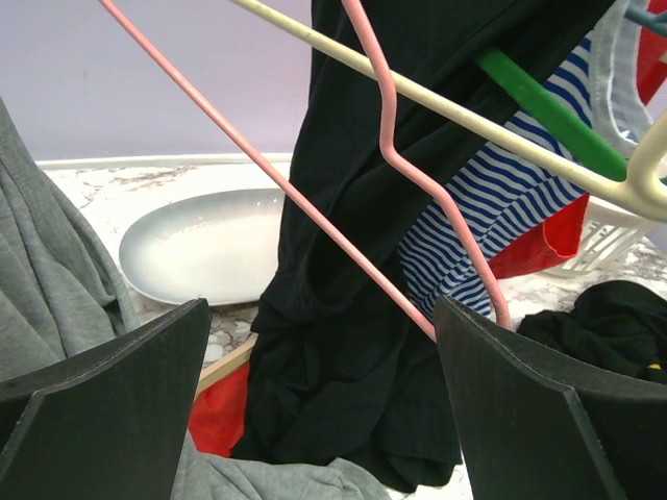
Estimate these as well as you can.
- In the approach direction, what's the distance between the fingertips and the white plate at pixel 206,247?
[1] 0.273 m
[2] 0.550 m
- [1] 0.273 m
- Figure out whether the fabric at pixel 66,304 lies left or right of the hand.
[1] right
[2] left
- [2] left
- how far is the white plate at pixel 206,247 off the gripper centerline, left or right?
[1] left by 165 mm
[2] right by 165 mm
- [1] left by 165 mm
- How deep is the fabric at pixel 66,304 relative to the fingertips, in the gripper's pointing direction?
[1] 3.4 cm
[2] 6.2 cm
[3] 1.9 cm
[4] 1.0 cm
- [1] 3.4 cm
